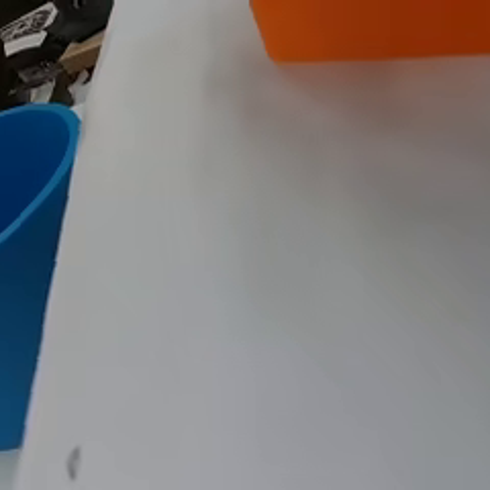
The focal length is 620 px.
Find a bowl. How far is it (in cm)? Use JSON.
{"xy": [3, 276], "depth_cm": 26.7}
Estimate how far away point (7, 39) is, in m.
1.623
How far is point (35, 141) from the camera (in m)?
0.379
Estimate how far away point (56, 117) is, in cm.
34.9
